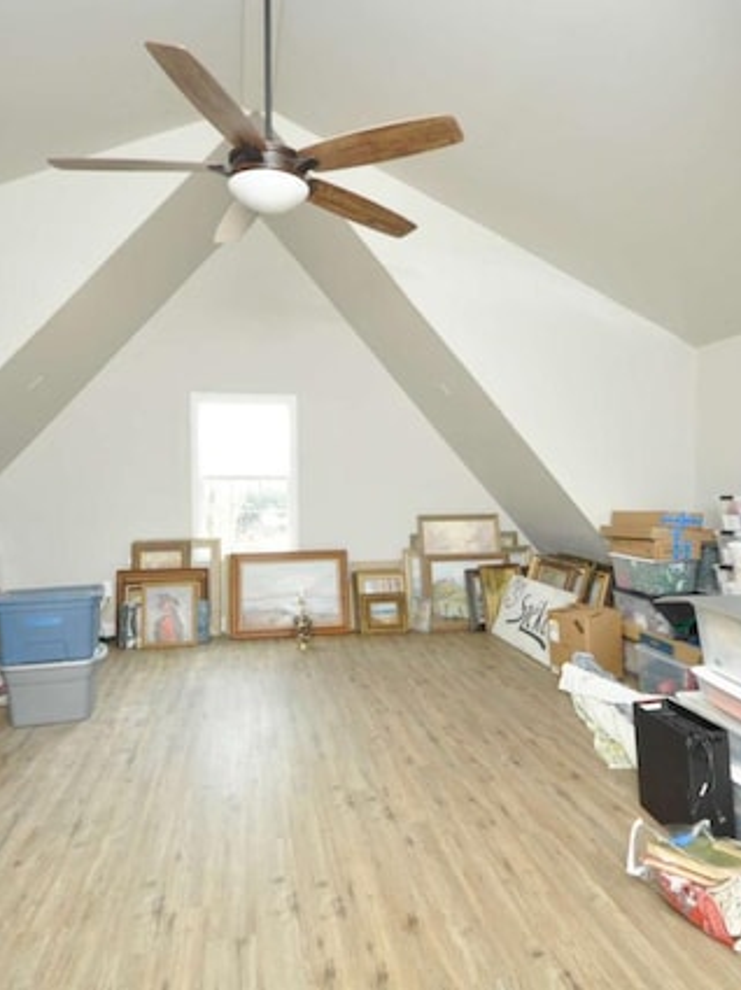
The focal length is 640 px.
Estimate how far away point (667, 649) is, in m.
3.40
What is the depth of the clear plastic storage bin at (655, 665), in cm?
350.7
